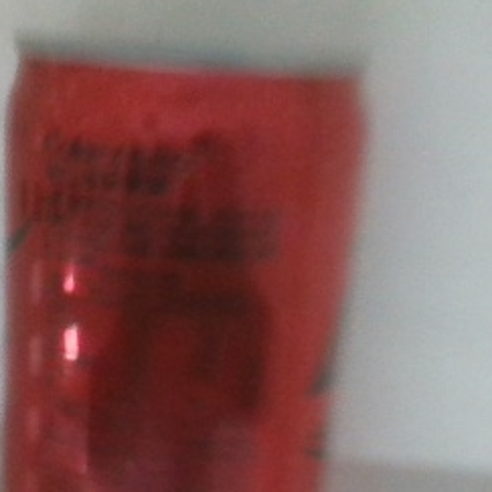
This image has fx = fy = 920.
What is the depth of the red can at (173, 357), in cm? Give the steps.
Actual size ≈ 6.2 cm
Edges: (8, 354), (332, 360)
Size in pixels = sqrt((332 - 8)^2 + (360 - 354)^2) = 324 px
Distance = focal length * actual size / size in pixels = 920 * 6.2 / 324 = 17.6 cm
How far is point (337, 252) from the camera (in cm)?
17.3
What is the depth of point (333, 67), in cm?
17.0
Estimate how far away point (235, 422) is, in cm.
16.6
